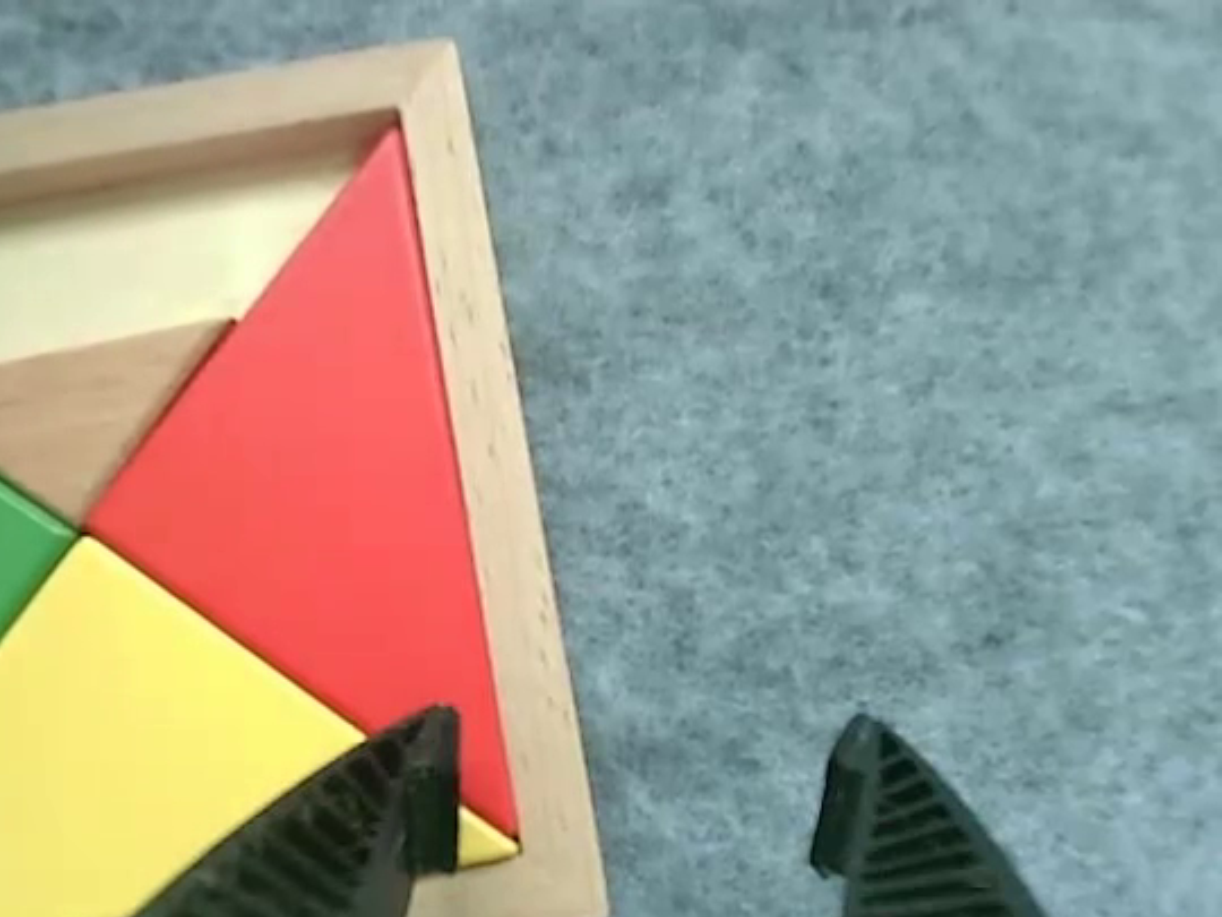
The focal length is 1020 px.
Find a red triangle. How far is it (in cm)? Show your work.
Position in the image: (288, 499)
Edges: (107, 541), (457, 482)
Size in pixels = sqrt((457 - 107)^2 + (541 - 482)^2) = 355 px
True size ≈ 4.6 cm
Distance from the camera = focal length * true size / size in pixels = 1020 * 4.6 / 355 = 13.2 cm
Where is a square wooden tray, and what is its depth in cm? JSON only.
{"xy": [168, 198], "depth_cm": 14.8}
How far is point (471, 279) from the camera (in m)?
0.139
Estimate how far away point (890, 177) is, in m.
0.152
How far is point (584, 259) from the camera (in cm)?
15.0
